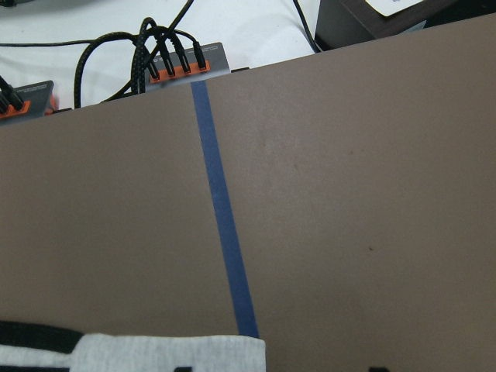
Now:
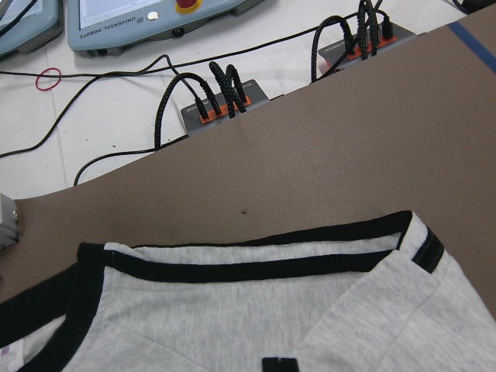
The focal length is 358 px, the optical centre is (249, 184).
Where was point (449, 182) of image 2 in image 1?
[78, 288]
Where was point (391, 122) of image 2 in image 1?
[65, 195]
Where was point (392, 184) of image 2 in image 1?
[22, 275]
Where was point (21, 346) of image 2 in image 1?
out of view
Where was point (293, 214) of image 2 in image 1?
out of view
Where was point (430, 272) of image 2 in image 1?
out of view
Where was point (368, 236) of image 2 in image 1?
out of view
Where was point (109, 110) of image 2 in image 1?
out of view
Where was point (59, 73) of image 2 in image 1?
out of view
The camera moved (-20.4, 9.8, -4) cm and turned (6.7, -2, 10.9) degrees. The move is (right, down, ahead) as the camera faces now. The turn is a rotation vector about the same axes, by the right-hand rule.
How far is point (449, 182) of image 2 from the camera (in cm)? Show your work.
In image 1: (78, 288)
Lens distortion: small
With the camera's turn undone = (78, 288) rotated by (-6.7, 2, -10.9) degrees = (113, 364)
Disparity in x = 113 - 449 = -336 px
Pixels from centre = 113 - 249 = -136 px
Depth = (focal length × move right - pixels from centre × move ahead) / disparity = (358 × (-20.4) - (-136) × (-4)) / (-336) = (-7303.2 - 544) / (-336) = -7847.2 / (-336) = 23.4 cm
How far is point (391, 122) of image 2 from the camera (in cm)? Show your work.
In image 1: (65, 195)
Lens distortion: small
With the camera's turn undone = (65, 195) rotated by (-6.7, 2, -10.9) degrees = (87, 270)
Disparity in x = 87 - 391 = -304 px
Pixels from centre = 87 - 249 = -162 px
Depth = (focal length × move right - pixels from centre × move ahead) / disparity = (358 × (-20.4) - (-162) × (-4)) / (-304) = (-7303.2 - 648) / (-304) = -7951.2 / (-304) = 26.2 cm
